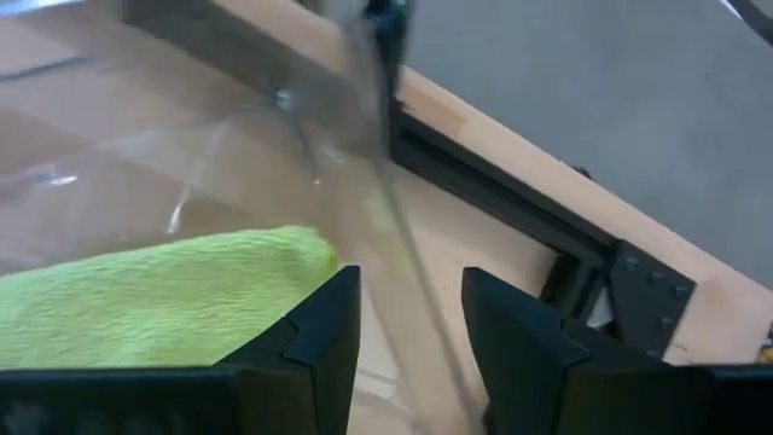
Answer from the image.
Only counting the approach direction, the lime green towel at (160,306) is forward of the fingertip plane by 0.026 meters.
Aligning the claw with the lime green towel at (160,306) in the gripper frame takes 0.092 meters left and 0.025 meters down.
